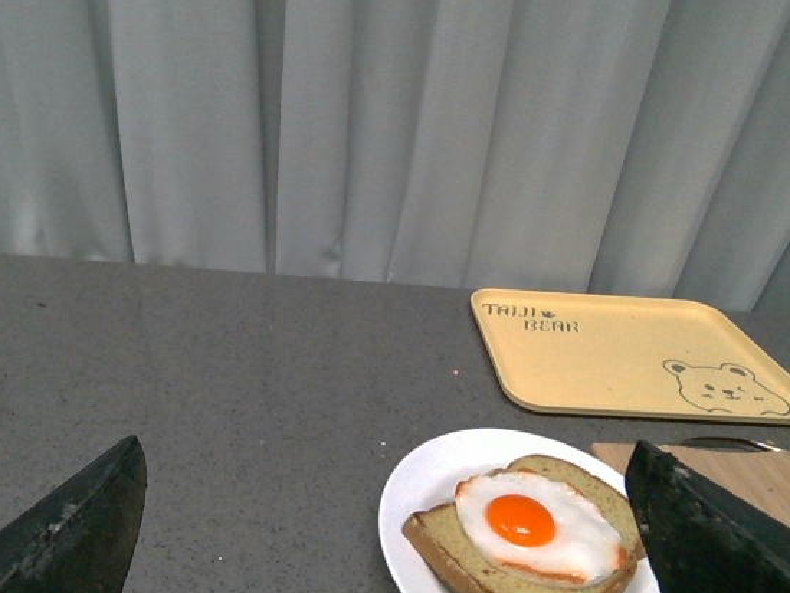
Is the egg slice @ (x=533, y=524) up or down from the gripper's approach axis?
down

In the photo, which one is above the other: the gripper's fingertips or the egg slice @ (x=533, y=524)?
the gripper's fingertips

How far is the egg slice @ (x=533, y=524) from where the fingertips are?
29.7cm

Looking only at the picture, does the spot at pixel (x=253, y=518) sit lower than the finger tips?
yes

